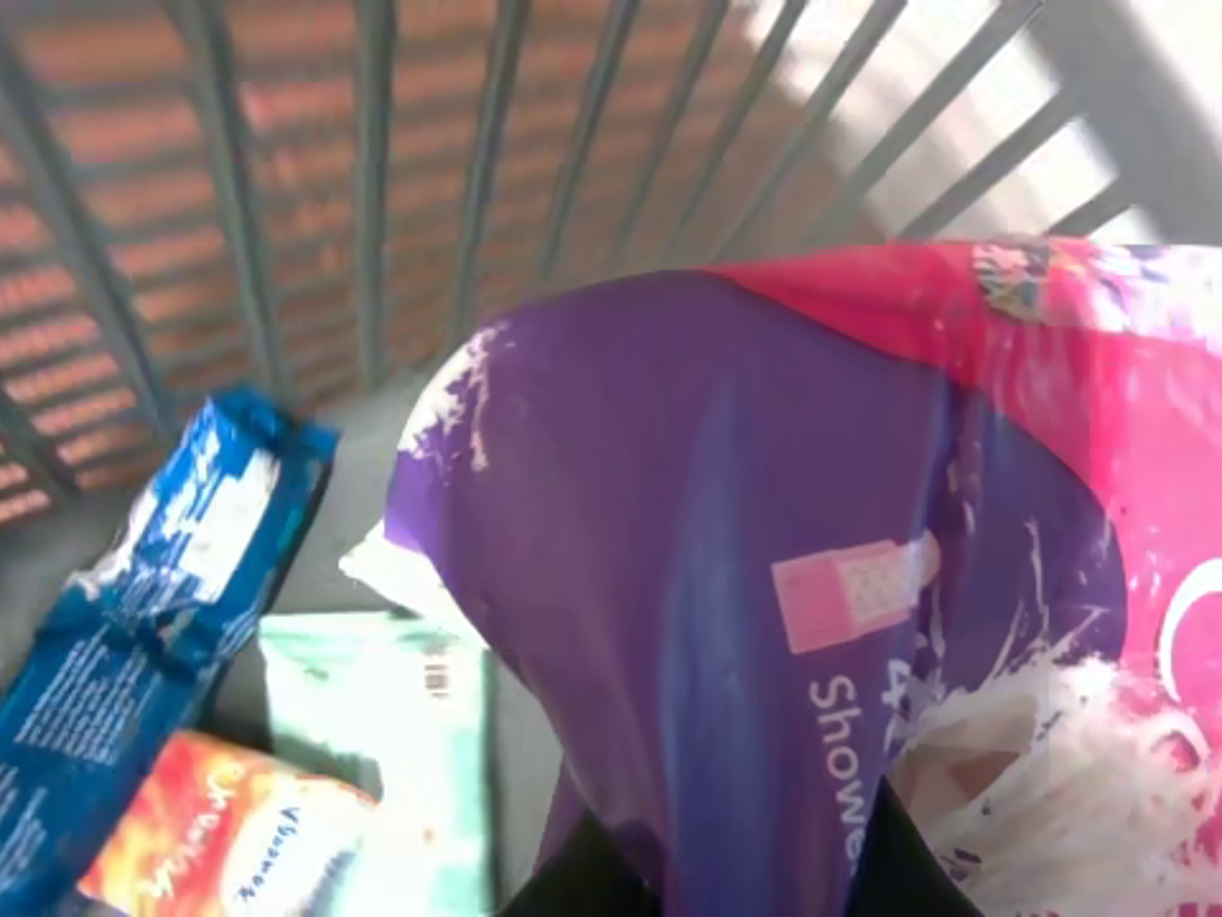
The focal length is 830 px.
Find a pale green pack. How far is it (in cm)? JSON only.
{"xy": [395, 739], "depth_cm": 29.8}
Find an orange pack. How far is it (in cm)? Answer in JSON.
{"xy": [215, 829], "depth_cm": 25.7}
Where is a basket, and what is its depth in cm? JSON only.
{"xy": [372, 154], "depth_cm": 22.2}
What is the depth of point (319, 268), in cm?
25.4
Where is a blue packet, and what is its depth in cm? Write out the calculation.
Location: (138, 638)
Opposite edges: (47, 615), (193, 718)
Span in the image = √((193 − 47)² + (718 − 615)²) = 179 px
Real span ≈ 5.9 cm
Depth = focal length × real span ÷ span in the image = 830 × 5.9 ÷ 179 = 27.4 cm
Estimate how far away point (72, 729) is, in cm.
25.8
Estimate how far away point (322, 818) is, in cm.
25.8
